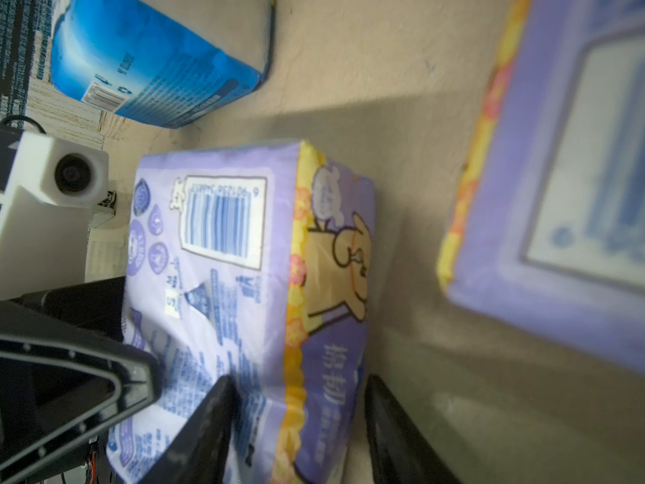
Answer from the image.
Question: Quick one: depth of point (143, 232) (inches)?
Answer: 4.4

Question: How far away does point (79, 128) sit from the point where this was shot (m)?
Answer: 0.473

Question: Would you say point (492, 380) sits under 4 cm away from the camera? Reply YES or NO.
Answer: NO.

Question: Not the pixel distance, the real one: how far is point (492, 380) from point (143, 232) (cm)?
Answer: 13.7

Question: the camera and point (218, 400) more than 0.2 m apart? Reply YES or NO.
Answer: NO.

